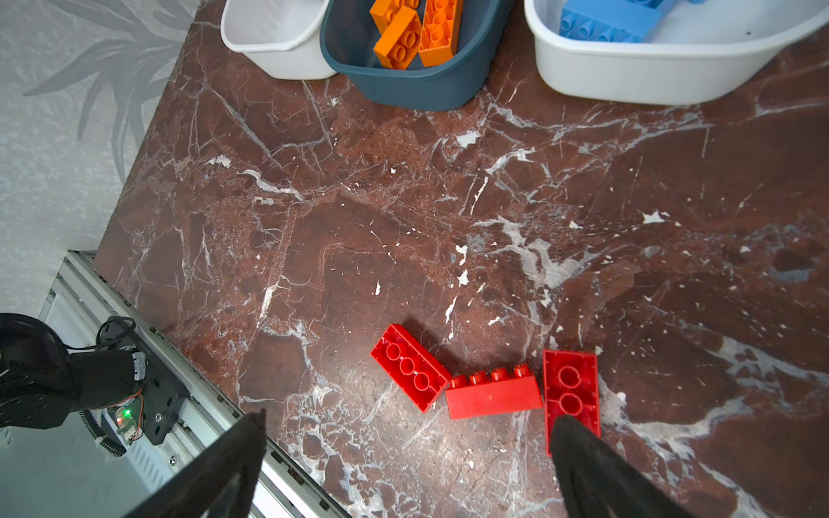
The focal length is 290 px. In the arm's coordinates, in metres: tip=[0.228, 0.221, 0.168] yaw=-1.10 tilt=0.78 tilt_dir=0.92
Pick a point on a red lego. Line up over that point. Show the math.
Red lego: pixel (412, 367)
Spot straight below the gripper: (473, 371)
Gap right in the image ≈ -0.050 m
Gap up in the image ≈ -0.001 m
Image right, in the arm's axes = (cos(yaw), sin(yaw)) = (cos(-1.10), sin(-1.10)) = (0.454, -0.891)
Image up, in the arm's axes = (-sin(yaw), cos(yaw)) = (0.891, 0.454)
Move = gap right × image right + gap up × image up = -0.050 × (0.454, -0.891) + (-0.001) × (0.891, 0.454) = (-0.024, 0.044) m
Target = tip + move = (0.228, 0.221) + (-0.024, 0.044) = (0.204, 0.265) m
Distance to move = √((-0.024)² + 0.044²) = 0.050 m
Lined up before moving (within 0.02 m)? 0.050 ≥ 0.02, so no
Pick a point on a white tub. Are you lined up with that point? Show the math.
White tub: pixel (634, 74)
Spot straight below the gripper: (473, 371)
Gap right in the image ≈ 0.120 m
Gap up in the image ≈ 0.183 m
Image right, in the arm's axes = (cos(yaw), sin(yaw)) = (cos(-1.10), sin(-1.10)) = (0.454, -0.891)
Image up, in the arm's axes = (-sin(yaw), cos(yaw)) = (0.891, 0.454)
Move = gap right × image right + gap up × image up = 0.120 × (0.454, -0.891) + 0.183 × (0.891, 0.454) = (0.218, -0.024) m
Target = tip + move = (0.228, 0.221) + (0.218, -0.024) = (0.446, 0.197) m
Distance to move = √(0.218² + (-0.024)²) = 0.219 m
Lined up (within 0.02 m)? 0.219 ≥ 0.02, so no
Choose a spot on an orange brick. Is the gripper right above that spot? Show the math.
Orange brick: pixel (441, 38)
Spot straight below the gripper: (473, 371)
Gap right in the image ≈ -0.011 m
Gap up in the image ≈ 0.278 m
Image right, in the arm's axes = (cos(yaw), sin(yaw)) = (cos(-1.10), sin(-1.10)) = (0.454, -0.891)
Image up, in the arm's axes = (-sin(yaw), cos(yaw)) = (0.891, 0.454)
Move = gap right × image right + gap up × image up = -0.011 × (0.454, -0.891) + 0.278 × (0.891, 0.454) = (0.243, 0.136) m
Target = tip + move = (0.228, 0.221) + (0.243, 0.136) = (0.471, 0.357) m
Distance to move = √(0.243² + 0.136²) = 0.278 m
Lined up (within 0.02 m)? 0.278 ≥ 0.02, so no
